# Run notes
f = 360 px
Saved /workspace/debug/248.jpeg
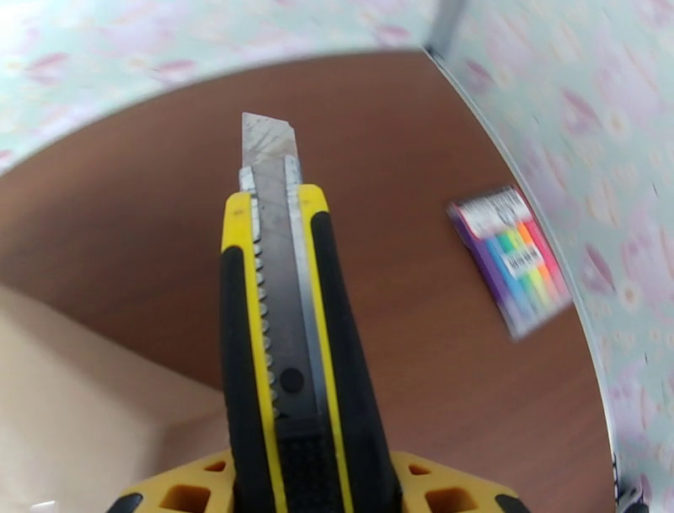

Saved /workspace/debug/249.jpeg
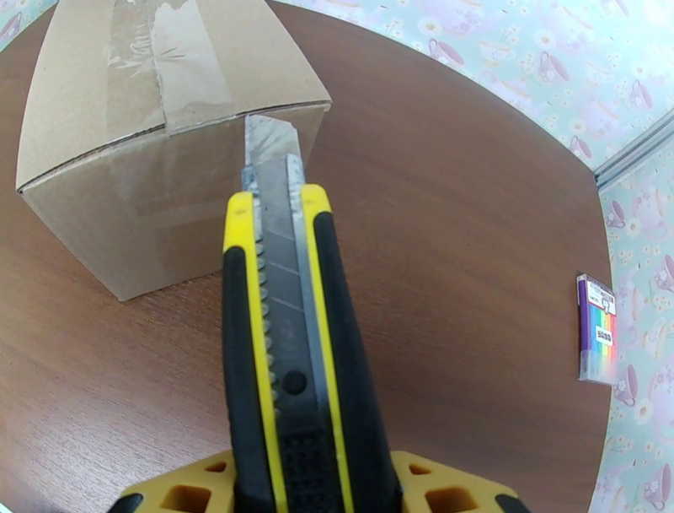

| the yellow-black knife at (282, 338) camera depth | 8 centimetres |
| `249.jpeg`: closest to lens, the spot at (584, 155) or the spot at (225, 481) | the spot at (225, 481) |
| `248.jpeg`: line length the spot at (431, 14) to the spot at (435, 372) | 51 centimetres |
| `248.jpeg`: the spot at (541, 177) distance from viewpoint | 38 centimetres |
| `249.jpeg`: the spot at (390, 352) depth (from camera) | 28 centimetres |
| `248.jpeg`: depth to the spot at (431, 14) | 40 centimetres |
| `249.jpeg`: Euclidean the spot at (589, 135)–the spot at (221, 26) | 67 centimetres |
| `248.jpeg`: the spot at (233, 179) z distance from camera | 32 centimetres |
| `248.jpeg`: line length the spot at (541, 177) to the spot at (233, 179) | 38 centimetres |
